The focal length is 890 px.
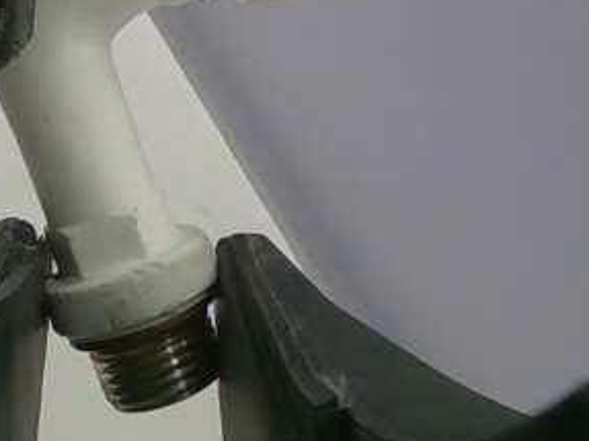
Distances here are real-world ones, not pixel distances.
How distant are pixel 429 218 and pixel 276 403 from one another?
0.64 meters

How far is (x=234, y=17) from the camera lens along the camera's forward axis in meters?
0.79

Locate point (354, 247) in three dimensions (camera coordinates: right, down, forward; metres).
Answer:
(0.047, 0.021, 0.771)

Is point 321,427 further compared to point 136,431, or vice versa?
point 136,431

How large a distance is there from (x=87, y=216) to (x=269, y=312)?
0.126ft

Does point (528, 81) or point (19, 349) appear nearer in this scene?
point (19, 349)

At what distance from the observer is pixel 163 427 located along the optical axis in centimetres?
55.4

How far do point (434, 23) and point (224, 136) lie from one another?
20.0cm

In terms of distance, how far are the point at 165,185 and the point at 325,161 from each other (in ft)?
0.52

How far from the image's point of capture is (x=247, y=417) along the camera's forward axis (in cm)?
11.9

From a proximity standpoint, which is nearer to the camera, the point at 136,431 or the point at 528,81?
the point at 136,431

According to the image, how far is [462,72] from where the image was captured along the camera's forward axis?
0.69 m

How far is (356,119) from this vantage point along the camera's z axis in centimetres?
74.4

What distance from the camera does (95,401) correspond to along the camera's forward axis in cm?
52.5

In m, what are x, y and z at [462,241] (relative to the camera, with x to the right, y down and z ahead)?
(0.126, 0.014, 0.718)

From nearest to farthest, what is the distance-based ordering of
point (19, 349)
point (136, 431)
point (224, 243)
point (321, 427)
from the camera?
point (321, 427)
point (19, 349)
point (224, 243)
point (136, 431)

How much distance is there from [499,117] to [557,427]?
2.153ft

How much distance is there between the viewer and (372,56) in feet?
2.36

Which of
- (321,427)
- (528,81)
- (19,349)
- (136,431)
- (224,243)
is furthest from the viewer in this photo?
(528,81)

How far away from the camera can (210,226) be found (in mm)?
682

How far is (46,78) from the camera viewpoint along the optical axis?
123 millimetres

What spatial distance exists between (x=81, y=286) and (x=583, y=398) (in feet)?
0.33

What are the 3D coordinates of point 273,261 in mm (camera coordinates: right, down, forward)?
(-3, 6, 126)
